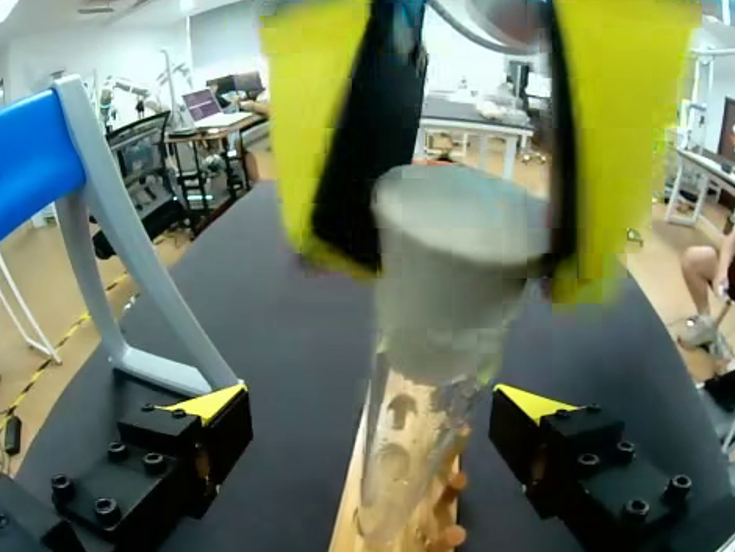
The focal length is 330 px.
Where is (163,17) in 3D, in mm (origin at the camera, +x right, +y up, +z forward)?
(-3412, 4274, 3448)

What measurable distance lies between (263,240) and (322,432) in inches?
12.66

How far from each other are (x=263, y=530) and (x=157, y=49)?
20.838 ft

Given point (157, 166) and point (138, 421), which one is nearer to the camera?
point (138, 421)

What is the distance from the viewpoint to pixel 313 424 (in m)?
0.242

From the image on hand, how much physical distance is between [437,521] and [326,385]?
14.9 cm

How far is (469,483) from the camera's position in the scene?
7.72 inches

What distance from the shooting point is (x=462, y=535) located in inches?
4.40

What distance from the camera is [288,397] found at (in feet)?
0.861

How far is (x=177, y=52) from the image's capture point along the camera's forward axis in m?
4.209

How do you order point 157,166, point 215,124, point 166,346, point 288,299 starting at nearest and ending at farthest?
point 166,346
point 288,299
point 157,166
point 215,124

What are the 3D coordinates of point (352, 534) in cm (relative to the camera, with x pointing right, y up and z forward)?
(-0.9, -15.9, 15.9)

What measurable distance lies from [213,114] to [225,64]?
386.7 centimetres

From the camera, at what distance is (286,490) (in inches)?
7.68

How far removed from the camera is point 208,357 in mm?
226

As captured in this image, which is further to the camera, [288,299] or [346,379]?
[288,299]

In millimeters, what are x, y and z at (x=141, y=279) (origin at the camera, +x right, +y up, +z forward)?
(-145, -3, 178)

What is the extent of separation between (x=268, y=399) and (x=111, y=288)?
2.064 m

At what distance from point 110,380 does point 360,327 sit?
0.907 ft

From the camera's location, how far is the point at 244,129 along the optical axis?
6.829 ft

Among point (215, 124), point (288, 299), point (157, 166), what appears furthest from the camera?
point (215, 124)

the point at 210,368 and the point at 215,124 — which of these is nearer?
the point at 210,368

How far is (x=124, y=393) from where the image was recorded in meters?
0.246
